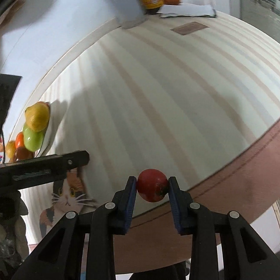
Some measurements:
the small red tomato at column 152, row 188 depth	10 cm
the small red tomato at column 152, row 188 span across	3 cm
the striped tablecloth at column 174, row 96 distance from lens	15 cm
